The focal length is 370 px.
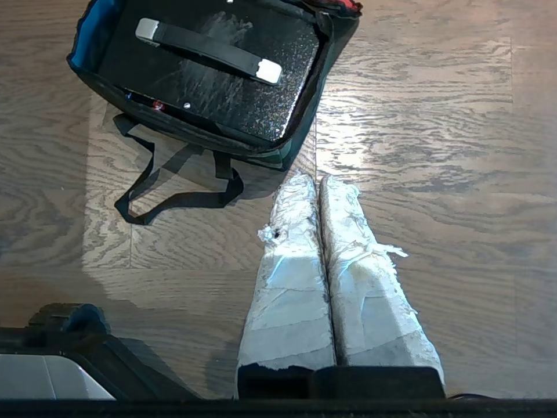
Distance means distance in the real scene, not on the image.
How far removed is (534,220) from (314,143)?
1.177ft

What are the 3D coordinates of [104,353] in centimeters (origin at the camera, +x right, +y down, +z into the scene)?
(-17.6, 14.7, 37.7)

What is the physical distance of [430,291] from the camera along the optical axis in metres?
0.56

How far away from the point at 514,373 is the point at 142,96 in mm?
656

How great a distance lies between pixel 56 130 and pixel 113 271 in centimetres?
24.9

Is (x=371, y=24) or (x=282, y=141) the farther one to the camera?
(x=371, y=24)

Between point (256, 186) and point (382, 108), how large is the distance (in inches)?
9.18

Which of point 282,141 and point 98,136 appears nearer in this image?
point 282,141

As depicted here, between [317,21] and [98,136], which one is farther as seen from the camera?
[98,136]

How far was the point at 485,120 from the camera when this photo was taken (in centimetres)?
57.6

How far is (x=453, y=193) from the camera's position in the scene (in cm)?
57.0

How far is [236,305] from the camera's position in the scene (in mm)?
577

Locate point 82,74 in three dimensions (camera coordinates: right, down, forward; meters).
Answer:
(-0.235, -0.161, 0.448)

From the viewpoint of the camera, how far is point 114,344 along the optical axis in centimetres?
40.9

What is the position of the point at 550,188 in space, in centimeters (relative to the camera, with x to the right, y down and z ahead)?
(42.2, -3.1, 56.4)

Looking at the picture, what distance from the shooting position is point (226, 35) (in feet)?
1.51

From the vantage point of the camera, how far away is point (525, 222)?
56.2 centimetres

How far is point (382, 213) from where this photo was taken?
0.57 meters

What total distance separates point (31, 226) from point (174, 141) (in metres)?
0.27

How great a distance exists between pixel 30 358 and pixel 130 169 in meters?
0.33

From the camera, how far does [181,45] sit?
449 millimetres
